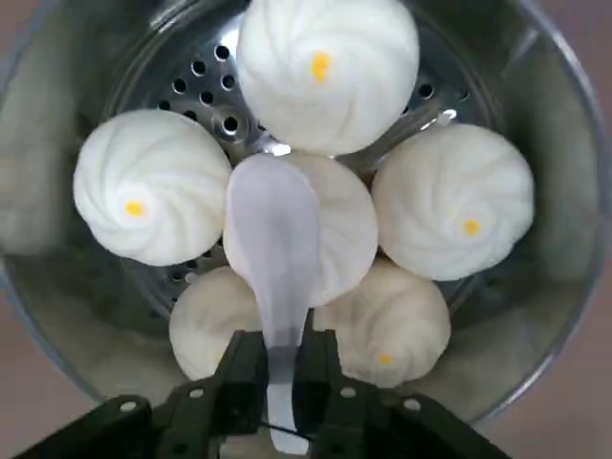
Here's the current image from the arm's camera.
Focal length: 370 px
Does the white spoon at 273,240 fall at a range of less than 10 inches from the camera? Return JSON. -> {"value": true}
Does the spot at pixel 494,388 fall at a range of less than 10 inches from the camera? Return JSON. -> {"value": true}
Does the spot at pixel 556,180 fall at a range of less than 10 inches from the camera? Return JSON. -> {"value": true}
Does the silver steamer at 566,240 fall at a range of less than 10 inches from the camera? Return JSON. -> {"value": true}
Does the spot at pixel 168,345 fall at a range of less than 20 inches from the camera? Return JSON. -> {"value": true}
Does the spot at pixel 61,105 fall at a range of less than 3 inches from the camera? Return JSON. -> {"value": false}
